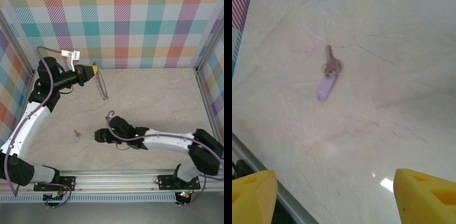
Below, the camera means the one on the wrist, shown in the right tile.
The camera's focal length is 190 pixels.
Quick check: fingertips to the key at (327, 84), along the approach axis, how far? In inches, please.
7.1 inches
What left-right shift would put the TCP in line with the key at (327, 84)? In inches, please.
Left 0.3 inches
